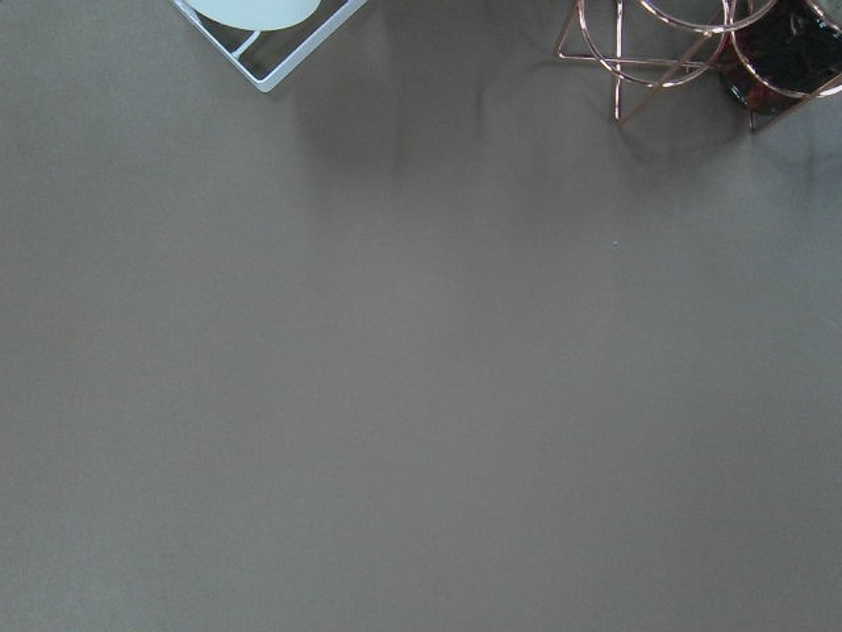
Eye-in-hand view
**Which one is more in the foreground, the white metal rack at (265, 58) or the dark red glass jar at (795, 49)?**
the dark red glass jar

